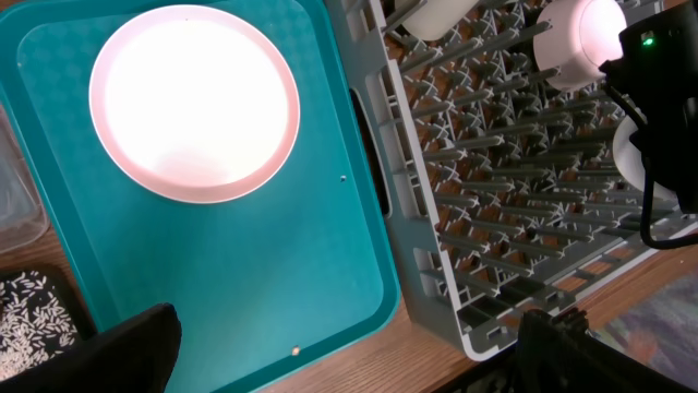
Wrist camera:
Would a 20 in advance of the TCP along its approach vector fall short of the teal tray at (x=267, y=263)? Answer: No
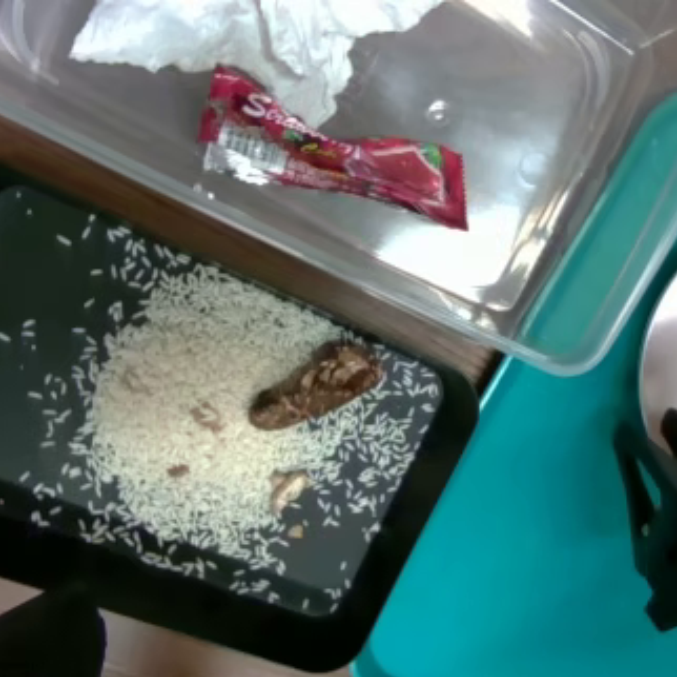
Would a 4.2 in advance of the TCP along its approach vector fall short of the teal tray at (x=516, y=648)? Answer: Yes
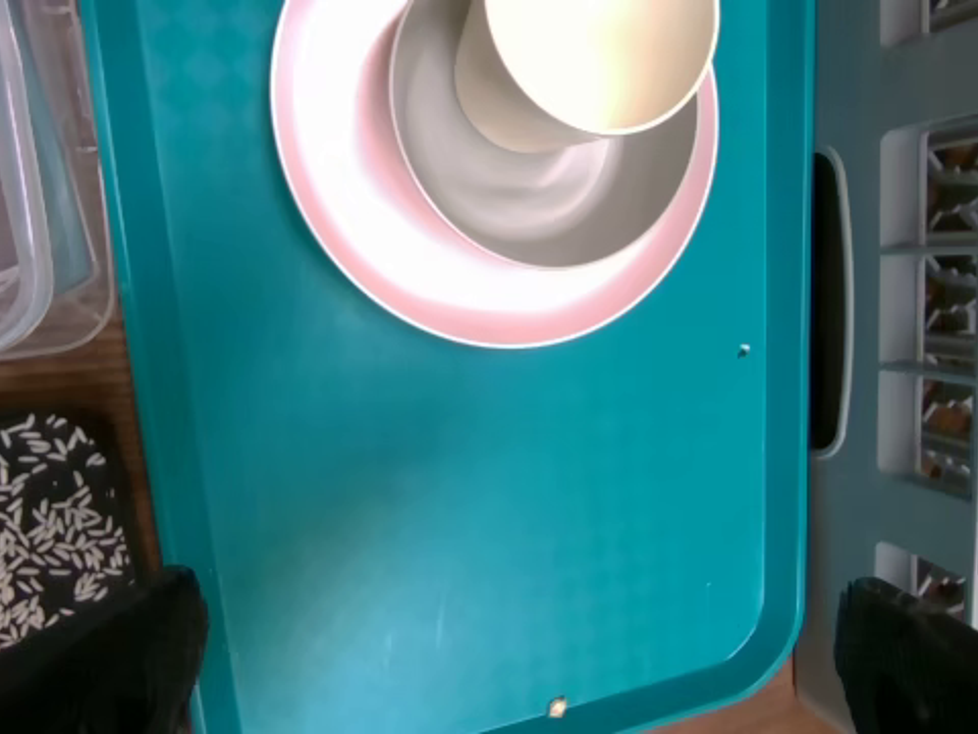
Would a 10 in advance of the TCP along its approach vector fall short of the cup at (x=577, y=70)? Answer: No
